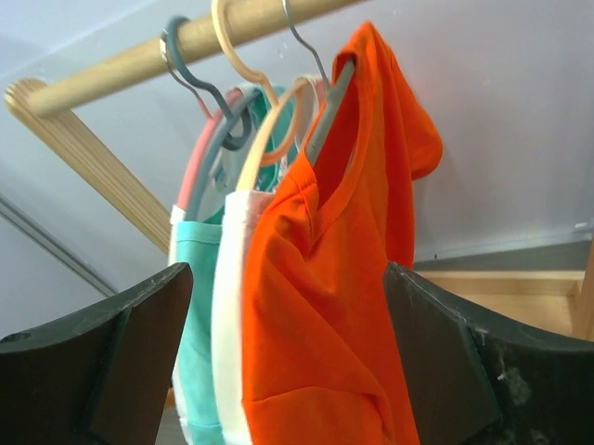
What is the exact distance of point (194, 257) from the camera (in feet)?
0.81

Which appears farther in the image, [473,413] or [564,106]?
[564,106]

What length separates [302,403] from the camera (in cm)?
21.8

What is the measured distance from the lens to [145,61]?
0.952 ft

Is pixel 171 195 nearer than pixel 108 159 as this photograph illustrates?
No

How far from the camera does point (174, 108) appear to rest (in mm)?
599

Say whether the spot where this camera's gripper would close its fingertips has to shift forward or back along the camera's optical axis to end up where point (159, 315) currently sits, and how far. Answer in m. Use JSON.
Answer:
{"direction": "back", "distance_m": 0.035}

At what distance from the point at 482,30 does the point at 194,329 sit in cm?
47.9

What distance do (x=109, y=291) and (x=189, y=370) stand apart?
3.036 feet

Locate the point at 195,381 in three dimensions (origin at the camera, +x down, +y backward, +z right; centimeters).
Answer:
(10.3, -24.2, -6.4)

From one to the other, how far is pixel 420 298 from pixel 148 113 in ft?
2.02

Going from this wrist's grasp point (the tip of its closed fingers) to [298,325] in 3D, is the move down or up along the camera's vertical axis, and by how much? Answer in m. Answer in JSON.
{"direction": "down", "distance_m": 0.041}

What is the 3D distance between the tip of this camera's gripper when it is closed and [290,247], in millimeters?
64

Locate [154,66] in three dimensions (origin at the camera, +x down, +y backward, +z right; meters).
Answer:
(-0.129, -0.290, -0.110)

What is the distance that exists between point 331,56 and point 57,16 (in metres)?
0.40

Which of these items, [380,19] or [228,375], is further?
[380,19]

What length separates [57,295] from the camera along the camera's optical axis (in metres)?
0.92

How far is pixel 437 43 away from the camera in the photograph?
18.28 inches

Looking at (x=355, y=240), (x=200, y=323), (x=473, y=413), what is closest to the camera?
(x=473, y=413)

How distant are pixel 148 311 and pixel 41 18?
2.043 feet

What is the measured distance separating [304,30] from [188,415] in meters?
0.46

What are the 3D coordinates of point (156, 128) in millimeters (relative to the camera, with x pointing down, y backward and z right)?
(-172, -633, -237)

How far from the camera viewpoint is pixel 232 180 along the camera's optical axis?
36.1 cm

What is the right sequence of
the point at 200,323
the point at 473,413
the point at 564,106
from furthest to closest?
the point at 564,106 → the point at 200,323 → the point at 473,413

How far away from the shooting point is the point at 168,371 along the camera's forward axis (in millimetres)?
122

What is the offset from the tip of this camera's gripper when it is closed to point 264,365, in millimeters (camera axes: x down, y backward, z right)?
(58, -50, -13)

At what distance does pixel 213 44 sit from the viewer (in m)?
0.27
